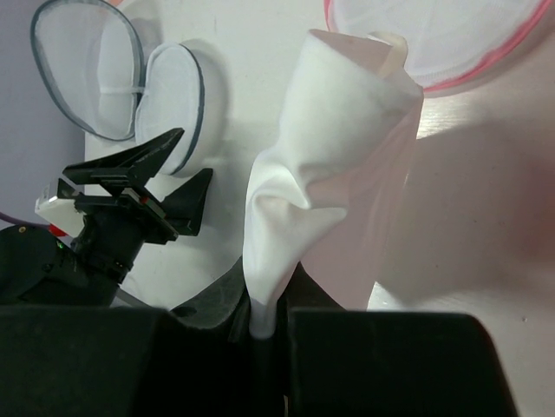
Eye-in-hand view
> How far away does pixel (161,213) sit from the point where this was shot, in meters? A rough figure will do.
0.34 m.
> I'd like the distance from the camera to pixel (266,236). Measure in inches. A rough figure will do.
4 in.
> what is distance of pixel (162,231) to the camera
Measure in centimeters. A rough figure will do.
34 cm.
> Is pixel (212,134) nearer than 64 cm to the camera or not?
Yes.
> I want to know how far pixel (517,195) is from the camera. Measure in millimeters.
216 mm.
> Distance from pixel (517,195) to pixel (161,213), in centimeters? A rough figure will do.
30 cm.
